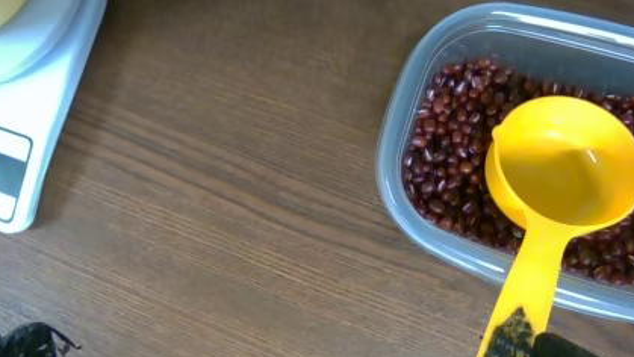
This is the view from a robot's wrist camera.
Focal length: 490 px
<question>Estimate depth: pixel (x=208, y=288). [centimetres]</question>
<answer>Around 29 cm.</answer>
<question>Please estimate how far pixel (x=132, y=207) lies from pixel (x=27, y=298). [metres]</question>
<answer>Somewhere around 0.09 m.</answer>
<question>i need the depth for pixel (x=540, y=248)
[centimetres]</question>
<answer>Looks like 21 cm.</answer>
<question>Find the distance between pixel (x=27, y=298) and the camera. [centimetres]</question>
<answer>About 30 cm from the camera.</answer>
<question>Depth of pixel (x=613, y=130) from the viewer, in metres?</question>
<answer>Its depth is about 0.23 m.</answer>
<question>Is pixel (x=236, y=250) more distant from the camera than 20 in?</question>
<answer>No</answer>
